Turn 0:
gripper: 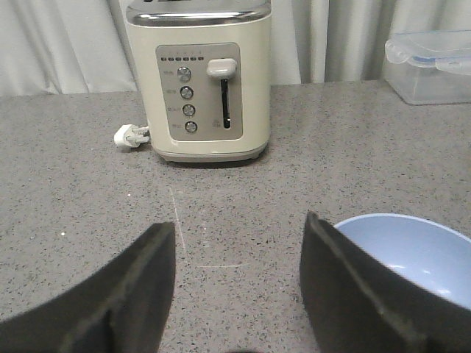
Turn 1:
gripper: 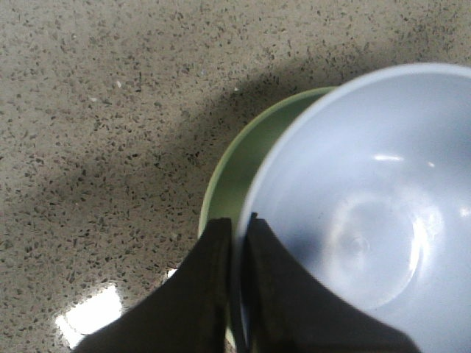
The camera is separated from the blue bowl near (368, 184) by 6.4 inches.
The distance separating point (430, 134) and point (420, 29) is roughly 4.8 inches.
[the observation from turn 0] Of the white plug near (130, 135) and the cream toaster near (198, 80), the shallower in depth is the cream toaster.
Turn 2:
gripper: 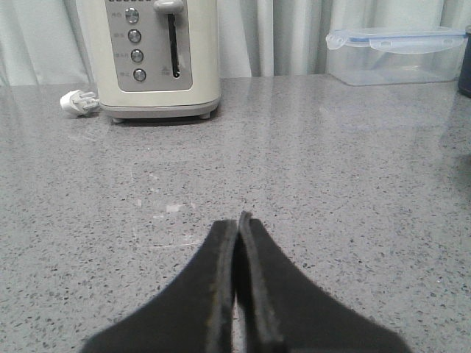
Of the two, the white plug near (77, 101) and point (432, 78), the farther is point (432, 78).
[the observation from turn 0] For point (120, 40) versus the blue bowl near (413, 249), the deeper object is point (120, 40).
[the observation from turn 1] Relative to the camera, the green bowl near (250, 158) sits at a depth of 6.8 inches.
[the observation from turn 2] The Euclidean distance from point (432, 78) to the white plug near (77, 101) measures 21.3 inches.
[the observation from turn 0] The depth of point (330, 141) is 18.9 inches.
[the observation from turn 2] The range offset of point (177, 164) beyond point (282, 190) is 1.9 inches.
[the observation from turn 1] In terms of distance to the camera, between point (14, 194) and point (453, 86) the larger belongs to point (14, 194).
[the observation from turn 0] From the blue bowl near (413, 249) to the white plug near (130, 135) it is 13.6 inches.
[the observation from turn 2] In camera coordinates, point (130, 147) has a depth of 15.0 inches.
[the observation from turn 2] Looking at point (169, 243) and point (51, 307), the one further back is point (169, 243).
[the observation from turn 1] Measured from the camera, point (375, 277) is 6.5 inches away.
